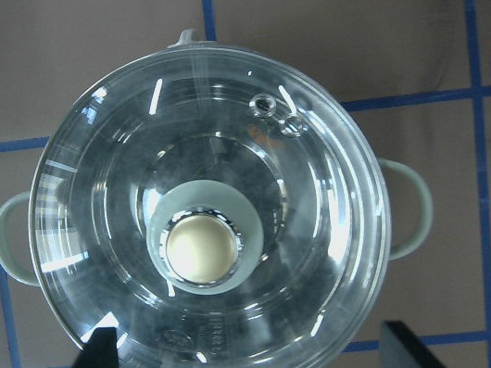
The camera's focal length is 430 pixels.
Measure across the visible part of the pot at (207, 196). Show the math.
Real size ≈ 23.6 cm
Opposite edges: (65, 117), (355, 331)
Size in pixels = √((355 - 65)² + (331 - 117)²) = 360 px
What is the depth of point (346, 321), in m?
0.274
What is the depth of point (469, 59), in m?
0.410
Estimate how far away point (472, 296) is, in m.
0.430
